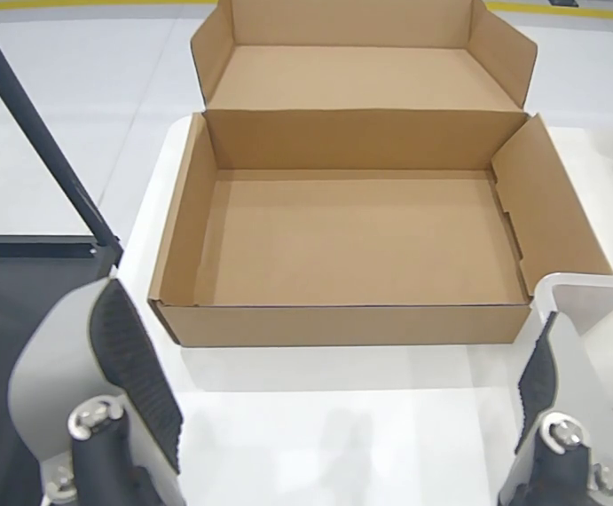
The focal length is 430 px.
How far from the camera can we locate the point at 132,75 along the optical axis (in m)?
1.521

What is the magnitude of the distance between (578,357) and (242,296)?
286mm

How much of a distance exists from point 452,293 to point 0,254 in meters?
0.597

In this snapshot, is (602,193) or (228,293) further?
(602,193)

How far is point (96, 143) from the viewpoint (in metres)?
1.312

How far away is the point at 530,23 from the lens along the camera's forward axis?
175.6 cm

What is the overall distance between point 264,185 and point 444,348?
23.5cm

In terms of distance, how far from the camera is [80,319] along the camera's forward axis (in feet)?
0.298

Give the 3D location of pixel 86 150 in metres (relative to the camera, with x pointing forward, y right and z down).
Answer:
(1.293, -0.655, -0.305)

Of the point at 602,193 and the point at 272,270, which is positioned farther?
the point at 602,193

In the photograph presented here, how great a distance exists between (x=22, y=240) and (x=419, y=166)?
529 mm

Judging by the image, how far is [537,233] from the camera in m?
0.360

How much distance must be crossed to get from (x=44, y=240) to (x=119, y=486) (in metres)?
0.605

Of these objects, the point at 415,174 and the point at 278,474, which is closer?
the point at 278,474

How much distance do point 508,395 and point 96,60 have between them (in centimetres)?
175.0

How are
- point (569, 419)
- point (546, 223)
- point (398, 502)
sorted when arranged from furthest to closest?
point (546, 223)
point (398, 502)
point (569, 419)

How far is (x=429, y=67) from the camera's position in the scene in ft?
1.634

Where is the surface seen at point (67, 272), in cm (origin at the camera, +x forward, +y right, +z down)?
(56.6, -31.9, 2.6)

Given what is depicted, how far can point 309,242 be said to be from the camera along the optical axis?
1.287 ft

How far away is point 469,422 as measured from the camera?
0.943ft

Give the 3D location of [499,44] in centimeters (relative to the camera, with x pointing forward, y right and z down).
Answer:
(47.4, 21.1, -22.7)

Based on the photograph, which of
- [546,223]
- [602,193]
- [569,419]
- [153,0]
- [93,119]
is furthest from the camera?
[153,0]

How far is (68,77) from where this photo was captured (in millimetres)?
1514
